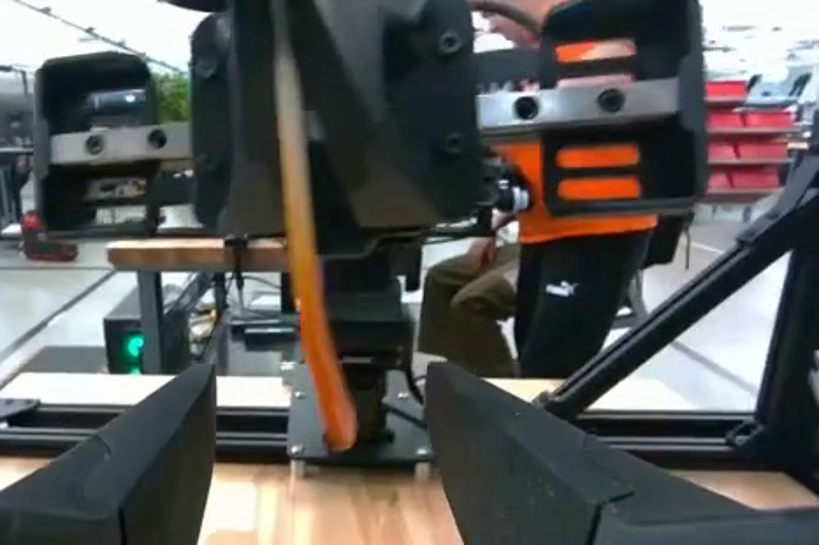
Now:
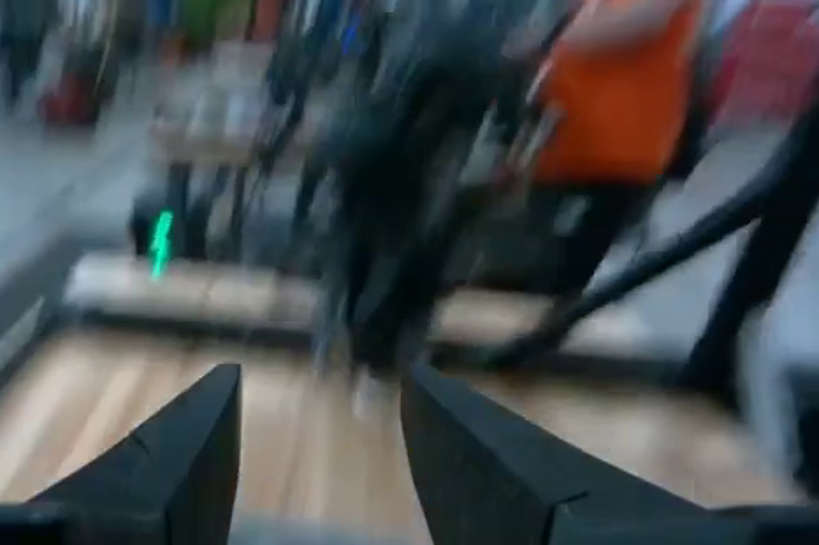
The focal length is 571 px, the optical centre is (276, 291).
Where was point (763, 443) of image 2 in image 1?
out of view
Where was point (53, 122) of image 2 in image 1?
[35, 256]
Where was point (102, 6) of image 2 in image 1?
hidden
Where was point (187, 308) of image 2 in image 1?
hidden
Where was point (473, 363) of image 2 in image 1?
hidden
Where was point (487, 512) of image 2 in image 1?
on the gripper
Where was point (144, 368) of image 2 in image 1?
hidden
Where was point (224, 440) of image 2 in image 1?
on the gripper
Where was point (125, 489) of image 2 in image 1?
on the gripper
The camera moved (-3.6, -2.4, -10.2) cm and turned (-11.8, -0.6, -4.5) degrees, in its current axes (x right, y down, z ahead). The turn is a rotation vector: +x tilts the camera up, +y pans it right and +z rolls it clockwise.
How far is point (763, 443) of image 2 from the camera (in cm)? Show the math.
Same point in image 1: out of view, so can't triangulate
Depth by eye ~ 52.9 cm
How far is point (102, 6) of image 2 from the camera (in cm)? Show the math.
Same point in image 1: hidden, so can't triangulate
Depth by eye ~ 434.0 cm
